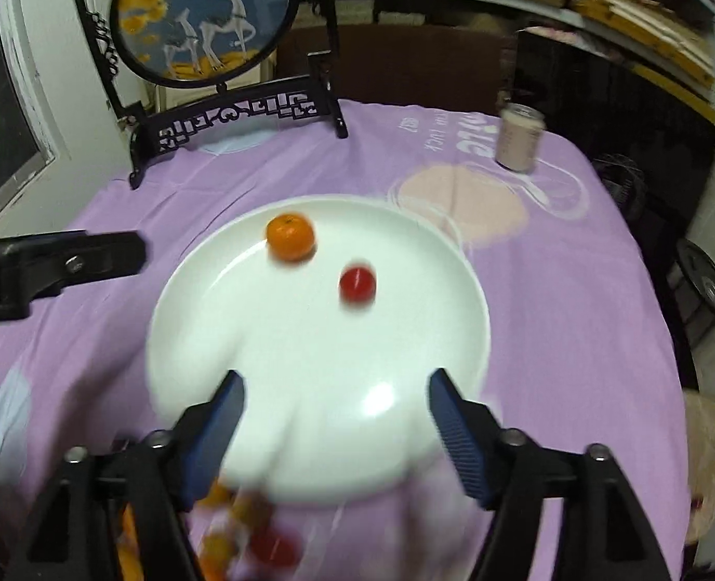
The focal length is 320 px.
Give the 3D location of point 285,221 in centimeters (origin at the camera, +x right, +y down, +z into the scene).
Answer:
(-6.4, -6.1, 27.3)

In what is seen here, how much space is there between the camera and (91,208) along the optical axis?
1.343 feet

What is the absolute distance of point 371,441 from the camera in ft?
0.62

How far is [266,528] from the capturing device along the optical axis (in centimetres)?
14.9

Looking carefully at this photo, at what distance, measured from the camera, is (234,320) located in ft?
0.82

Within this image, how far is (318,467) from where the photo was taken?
174 mm

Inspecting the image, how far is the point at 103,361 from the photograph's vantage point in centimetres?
22.7

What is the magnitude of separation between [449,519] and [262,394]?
15.5 cm

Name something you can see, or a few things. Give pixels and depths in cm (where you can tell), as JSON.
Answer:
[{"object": "plate", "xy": [197, 316], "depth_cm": 24.7}, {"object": "pale can", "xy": [519, 133], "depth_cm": 35.4}, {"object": "black stand", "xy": [207, 19]}]

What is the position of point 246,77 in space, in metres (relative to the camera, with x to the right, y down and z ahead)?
(-0.419, -0.834, 0.992)

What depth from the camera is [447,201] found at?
348 mm

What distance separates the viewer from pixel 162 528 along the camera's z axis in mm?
42

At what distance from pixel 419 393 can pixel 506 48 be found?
1.12m

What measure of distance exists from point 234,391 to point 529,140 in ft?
1.46

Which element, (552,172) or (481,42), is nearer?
(552,172)

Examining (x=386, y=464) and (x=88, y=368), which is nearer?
(x=386, y=464)

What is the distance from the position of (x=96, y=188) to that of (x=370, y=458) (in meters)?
1.52

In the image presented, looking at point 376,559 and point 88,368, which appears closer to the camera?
point 376,559
